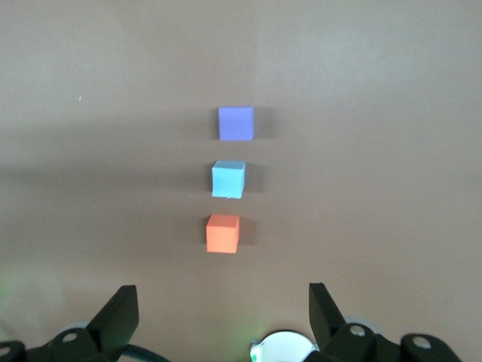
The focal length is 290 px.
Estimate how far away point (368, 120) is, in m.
0.562
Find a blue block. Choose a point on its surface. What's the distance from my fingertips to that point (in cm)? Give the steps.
Where the fingertips would meet: pixel (223, 288), depth ≈ 16.4 cm
Blue block: pixel (228, 173), depth ≈ 56.2 cm
Ahead = object depth - fingertip depth = 56.2 - 16.4 = 39.8 cm
Right of the fingertips ≈ -1.7 cm
Down from the fingertips ≈ -7.7 cm
Distance = sqrt(ahead^2 + right^2 + down^2) = sqrt(39.8^2 + (-1.7)^2 + (-7.7)^2) = 40.6 cm
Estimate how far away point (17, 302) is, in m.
0.811
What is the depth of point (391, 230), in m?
0.628
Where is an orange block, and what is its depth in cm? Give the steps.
Position in the image: (223, 226)
Edges: (221, 251), (223, 215)
Size in the image = sqrt((223 - 221)^2 + (251 - 215)^2) = 36 px
Actual size ≈ 8.0 cm
Distance from the camera = focal length * actual size / size in the image = 290 * 8.0 / 36 = 64.4 cm
